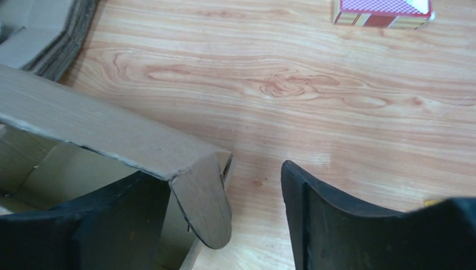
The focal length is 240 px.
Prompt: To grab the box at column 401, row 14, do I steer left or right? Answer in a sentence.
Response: Relative to the end effector, the box at column 401, row 14 falls on the right.

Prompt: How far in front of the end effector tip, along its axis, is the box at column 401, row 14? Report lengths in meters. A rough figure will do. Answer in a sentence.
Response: The approach-axis offset between the TCP and the box at column 401, row 14 is 0.17 meters.

